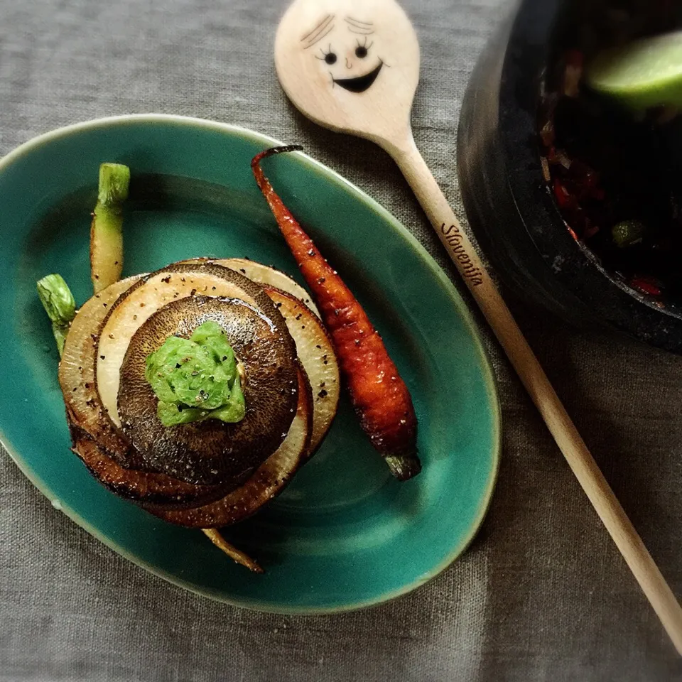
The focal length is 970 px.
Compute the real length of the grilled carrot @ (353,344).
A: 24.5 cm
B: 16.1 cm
B: 16.1 cm
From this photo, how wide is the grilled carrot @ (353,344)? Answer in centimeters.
2.0 cm
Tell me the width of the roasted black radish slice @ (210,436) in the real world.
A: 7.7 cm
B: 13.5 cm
A: 7.7 cm
